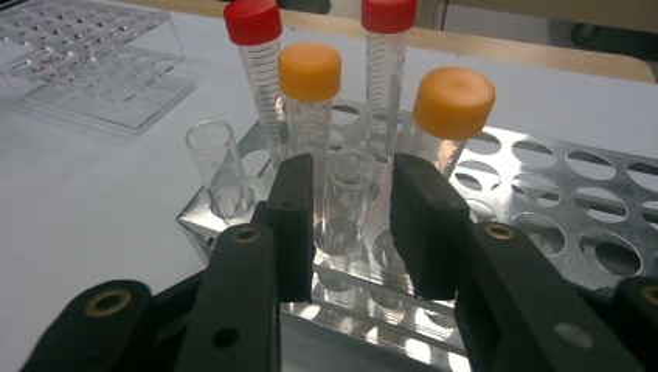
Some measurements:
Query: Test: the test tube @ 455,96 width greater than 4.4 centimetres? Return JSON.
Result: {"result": false}
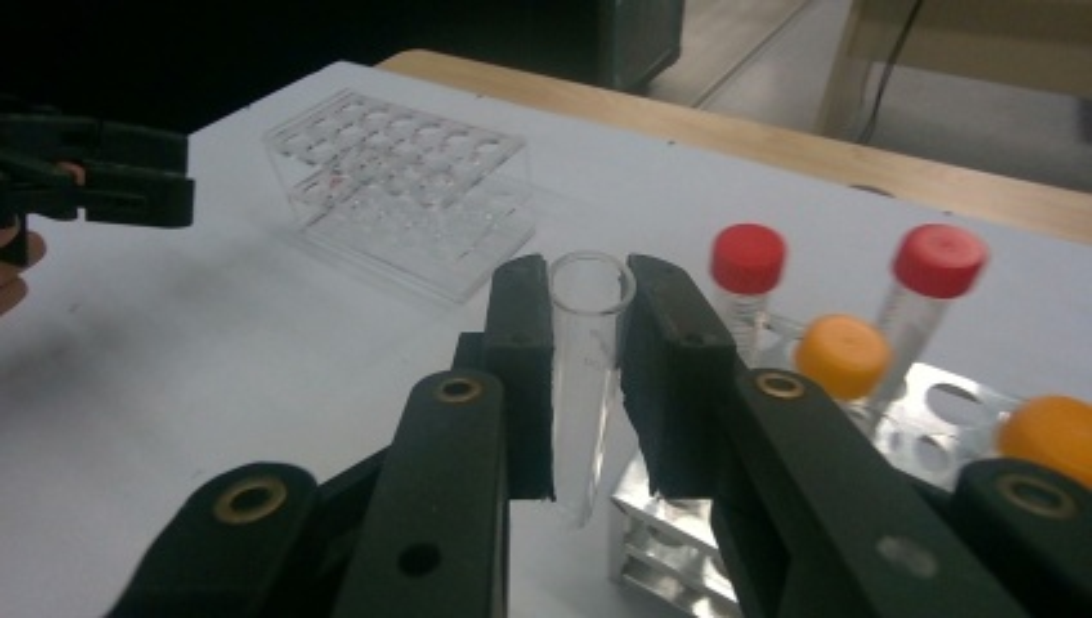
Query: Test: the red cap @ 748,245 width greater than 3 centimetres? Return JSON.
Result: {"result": false}
